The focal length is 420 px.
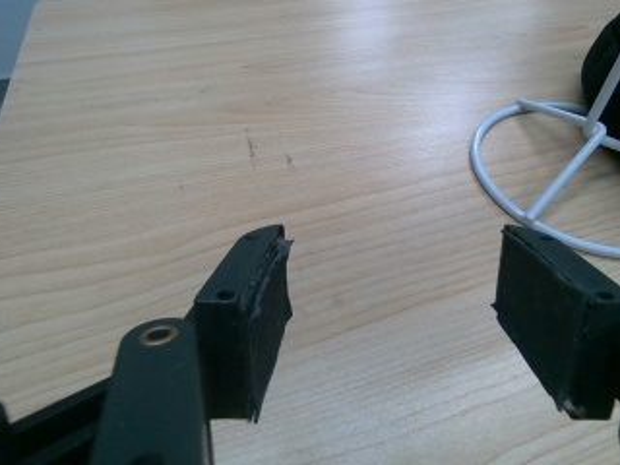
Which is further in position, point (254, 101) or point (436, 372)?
point (254, 101)

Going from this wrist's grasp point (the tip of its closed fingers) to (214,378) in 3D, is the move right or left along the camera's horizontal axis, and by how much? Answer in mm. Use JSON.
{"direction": "left", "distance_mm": 37}

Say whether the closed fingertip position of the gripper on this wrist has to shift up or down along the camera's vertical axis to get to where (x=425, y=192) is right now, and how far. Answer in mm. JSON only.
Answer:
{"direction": "up", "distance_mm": 30}

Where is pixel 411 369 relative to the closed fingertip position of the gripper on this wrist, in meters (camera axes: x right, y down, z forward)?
(0.022, 0.049, 0.059)

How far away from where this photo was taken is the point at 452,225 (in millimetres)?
220

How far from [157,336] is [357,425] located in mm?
113

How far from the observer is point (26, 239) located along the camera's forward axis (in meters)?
0.226

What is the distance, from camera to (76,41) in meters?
0.365

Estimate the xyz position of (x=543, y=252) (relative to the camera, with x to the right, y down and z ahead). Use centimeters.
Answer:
(4.8, 0.4, 8.1)

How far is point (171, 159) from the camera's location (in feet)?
0.861

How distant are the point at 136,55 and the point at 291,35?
0.127m

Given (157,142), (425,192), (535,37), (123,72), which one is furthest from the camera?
(535,37)

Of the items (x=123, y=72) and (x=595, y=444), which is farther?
(x=123, y=72)

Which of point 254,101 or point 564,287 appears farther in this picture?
point 254,101

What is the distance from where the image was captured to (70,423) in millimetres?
66

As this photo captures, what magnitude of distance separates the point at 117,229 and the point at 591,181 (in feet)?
0.892

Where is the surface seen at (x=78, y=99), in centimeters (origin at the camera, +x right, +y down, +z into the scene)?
(-16.0, -9.3, 30.8)

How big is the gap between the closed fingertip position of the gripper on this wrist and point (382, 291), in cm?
8.8

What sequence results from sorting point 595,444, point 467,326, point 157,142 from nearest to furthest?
point 595,444
point 467,326
point 157,142

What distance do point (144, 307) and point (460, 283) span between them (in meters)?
0.147

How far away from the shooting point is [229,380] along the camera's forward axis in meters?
0.075

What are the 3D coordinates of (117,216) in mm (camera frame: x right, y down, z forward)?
(-102, -9, 234)

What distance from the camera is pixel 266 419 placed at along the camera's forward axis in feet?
0.531

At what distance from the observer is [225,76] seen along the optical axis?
324 mm

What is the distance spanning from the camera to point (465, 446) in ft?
0.495

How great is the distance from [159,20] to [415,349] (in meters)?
0.368

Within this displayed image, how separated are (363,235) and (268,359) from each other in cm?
14.1
